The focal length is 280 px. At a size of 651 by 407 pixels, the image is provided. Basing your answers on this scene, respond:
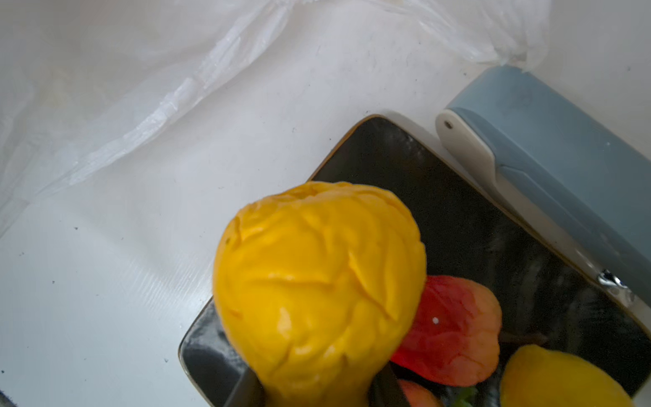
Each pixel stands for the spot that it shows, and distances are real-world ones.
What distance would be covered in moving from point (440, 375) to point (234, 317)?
0.114 meters

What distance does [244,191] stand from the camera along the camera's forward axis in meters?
0.207

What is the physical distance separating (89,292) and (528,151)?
30.7 centimetres

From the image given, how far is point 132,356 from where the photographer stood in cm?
20.8

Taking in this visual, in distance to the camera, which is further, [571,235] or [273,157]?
[273,157]

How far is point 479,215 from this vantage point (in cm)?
17.0

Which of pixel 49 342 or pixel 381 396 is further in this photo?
pixel 49 342

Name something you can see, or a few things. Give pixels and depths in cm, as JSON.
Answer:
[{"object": "dented yellow-orange fake fruit", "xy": [320, 280], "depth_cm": 6.4}, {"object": "black tray", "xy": [473, 219], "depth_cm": 17.1}, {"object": "blue-grey case", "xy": [586, 202], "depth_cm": 12.9}]

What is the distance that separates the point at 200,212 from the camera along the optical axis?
0.210m

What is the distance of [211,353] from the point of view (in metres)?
0.180

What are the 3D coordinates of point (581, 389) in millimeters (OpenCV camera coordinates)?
(108, 74, 123)

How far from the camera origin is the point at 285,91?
21.0 centimetres

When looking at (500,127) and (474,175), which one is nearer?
(500,127)

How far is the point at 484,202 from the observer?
0.558ft

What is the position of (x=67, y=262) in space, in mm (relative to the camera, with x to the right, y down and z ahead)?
(-208, 45, 221)

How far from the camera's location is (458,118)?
0.160 meters

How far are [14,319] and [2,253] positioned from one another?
0.175 feet

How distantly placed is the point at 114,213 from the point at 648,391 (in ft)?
1.212
